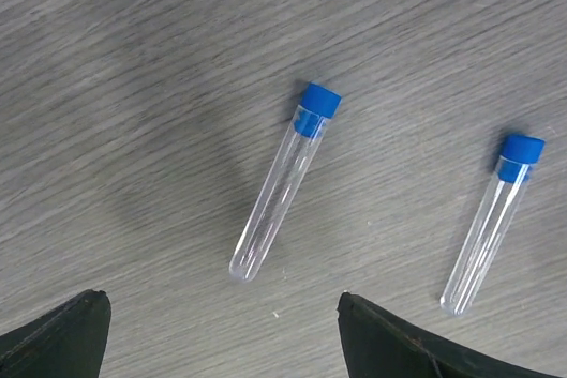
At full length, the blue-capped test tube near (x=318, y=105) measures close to 9 centimeters.
